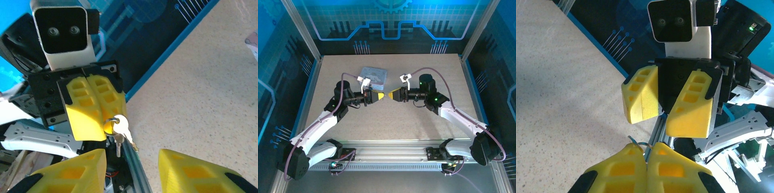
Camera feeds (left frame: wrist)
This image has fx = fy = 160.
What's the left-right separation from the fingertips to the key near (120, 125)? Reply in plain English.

Compared with the fingertips, the key near (120, 125) sits off to the side by 0.009 m to the left.

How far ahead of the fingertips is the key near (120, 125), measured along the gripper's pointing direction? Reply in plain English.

The fingertips would come level with the key near (120, 125) after a forward move of 0.035 m.

